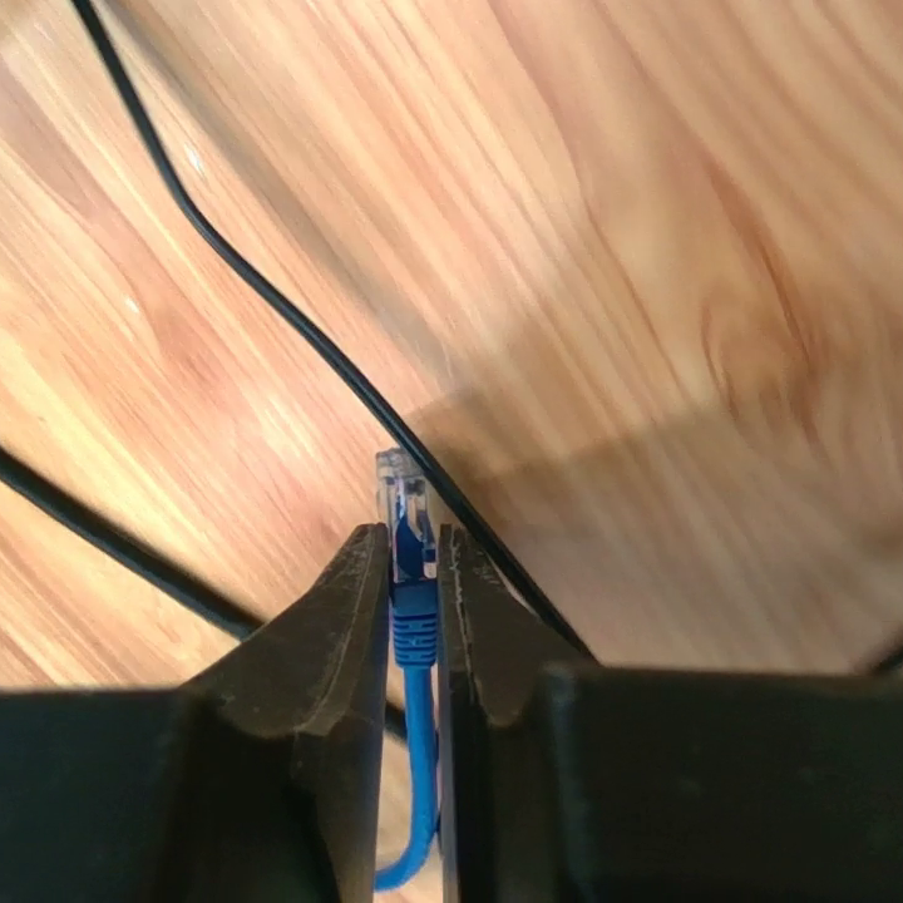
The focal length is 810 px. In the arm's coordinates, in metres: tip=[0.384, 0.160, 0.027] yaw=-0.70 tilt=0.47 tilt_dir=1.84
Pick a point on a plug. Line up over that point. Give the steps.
Plug: at (404, 512)
Where the gripper would land: (427, 509)
Error right in the picture ≈ 0.001 m
Error up in the picture ≈ 0.009 m
Picture right, in the arm's axes = (cos(yaw), sin(yaw)) = (cos(-0.70), sin(-0.70)) = (0.765, -0.644)
Picture up, in the arm's axes = (-sin(yaw), cos(yaw)) = (0.644, 0.765)
Move = error right · picture right + error up · picture up = 0.001 · (0.765, -0.644) + 0.009 · (0.644, 0.765) = (0.007, 0.006) m
Target = tip + move = (0.384, 0.160) + (0.007, 0.006) = (0.391, 0.166) m
Distance to move = √(0.007² + 0.006²) = 0.009 m
Lined up before moving (within 0.02 m)? 0.009 < 0.02, so yes
